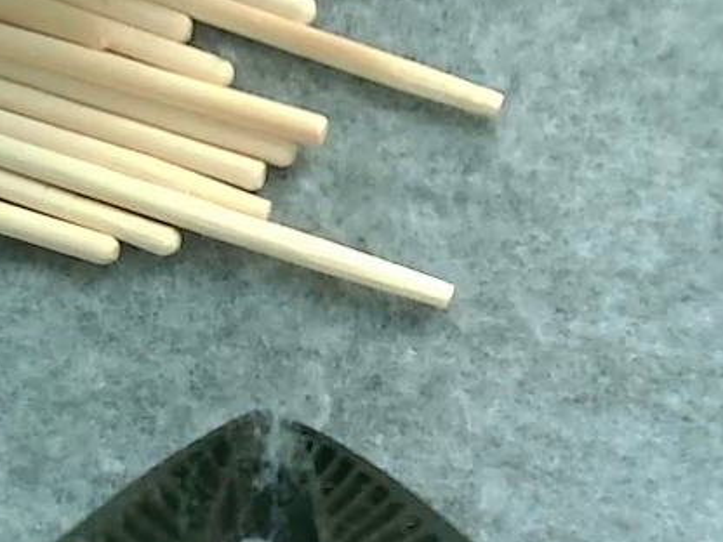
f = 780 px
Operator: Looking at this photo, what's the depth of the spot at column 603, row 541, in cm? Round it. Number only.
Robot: 13
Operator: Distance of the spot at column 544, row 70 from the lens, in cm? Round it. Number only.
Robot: 15
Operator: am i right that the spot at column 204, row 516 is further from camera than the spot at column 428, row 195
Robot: No.
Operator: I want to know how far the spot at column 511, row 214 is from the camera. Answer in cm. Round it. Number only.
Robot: 14
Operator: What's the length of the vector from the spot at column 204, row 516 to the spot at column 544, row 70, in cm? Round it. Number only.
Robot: 10
